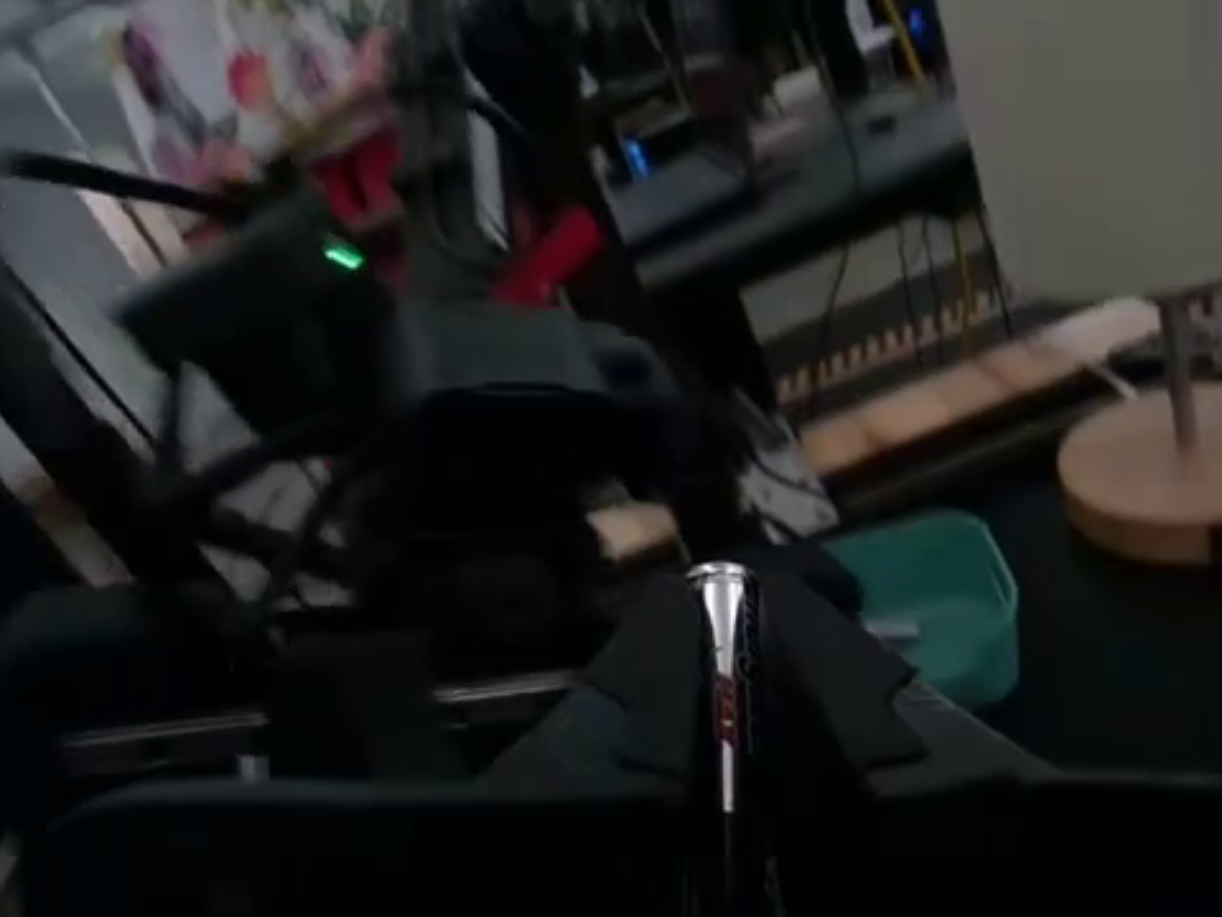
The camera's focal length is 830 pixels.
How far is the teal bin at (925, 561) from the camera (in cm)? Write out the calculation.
Real size ≈ 11.3 cm
Opposite edges: (901, 522), (988, 704)
Size in the image = √((988 − 901)² + (704 − 522)²) = 202 px
Distance from the camera = focal length × real size / size in the image = 830 × 11.3 / 202 = 46.4 cm
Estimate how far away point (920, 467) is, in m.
0.627
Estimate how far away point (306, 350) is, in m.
0.216
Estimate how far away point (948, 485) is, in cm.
59.8
